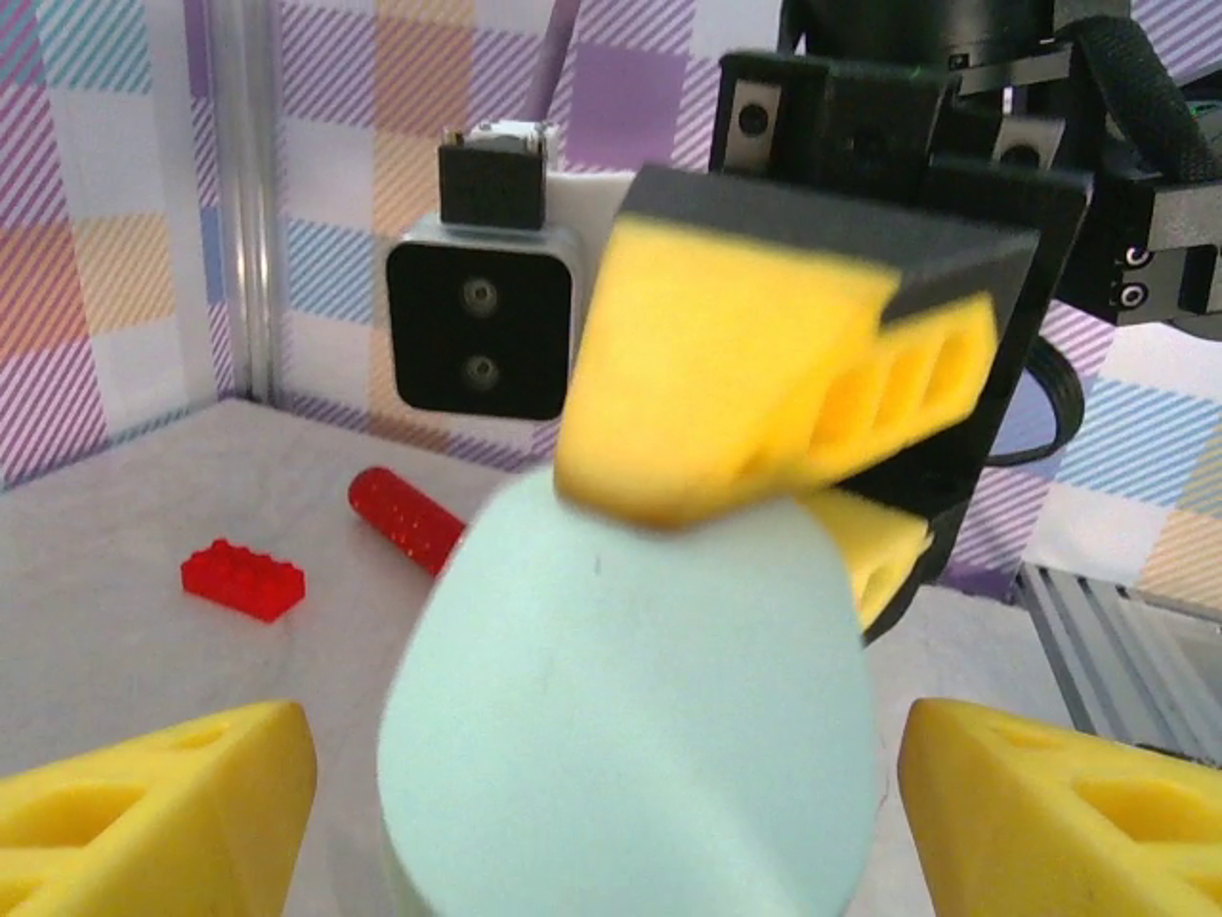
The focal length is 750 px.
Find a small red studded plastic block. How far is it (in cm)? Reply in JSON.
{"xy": [226, 574], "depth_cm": 43.2}
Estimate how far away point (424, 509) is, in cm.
49.9
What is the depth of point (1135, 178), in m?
0.176
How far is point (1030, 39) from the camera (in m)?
0.172
